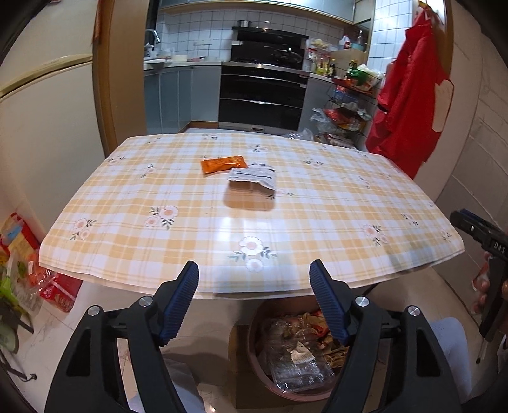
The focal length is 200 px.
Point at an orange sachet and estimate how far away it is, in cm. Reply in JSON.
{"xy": [221, 164], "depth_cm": 48.5}
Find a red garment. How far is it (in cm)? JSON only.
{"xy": [404, 134], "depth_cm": 63.4}
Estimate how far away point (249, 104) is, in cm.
188.6
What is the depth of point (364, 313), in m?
0.062
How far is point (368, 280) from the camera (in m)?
0.286
